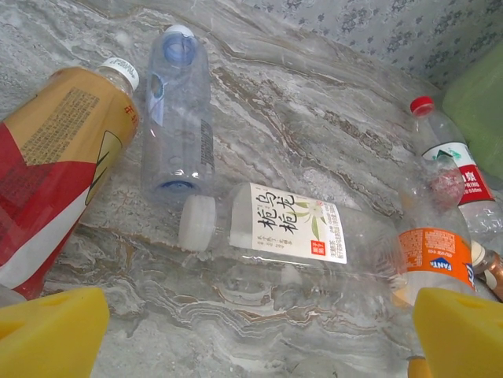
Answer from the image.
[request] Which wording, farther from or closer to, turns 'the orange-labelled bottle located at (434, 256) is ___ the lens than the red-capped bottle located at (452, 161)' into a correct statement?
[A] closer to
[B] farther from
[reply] A
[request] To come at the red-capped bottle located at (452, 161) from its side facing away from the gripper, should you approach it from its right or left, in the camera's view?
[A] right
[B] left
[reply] A
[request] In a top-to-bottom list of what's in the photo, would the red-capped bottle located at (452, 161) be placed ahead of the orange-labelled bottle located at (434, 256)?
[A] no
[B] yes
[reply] B
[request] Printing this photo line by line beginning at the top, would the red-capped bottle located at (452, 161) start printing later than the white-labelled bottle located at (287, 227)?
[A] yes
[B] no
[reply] B
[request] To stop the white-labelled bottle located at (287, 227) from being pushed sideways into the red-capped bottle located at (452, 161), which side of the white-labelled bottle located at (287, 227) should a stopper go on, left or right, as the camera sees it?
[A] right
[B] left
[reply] A
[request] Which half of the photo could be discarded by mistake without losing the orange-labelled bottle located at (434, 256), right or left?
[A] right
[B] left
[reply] B
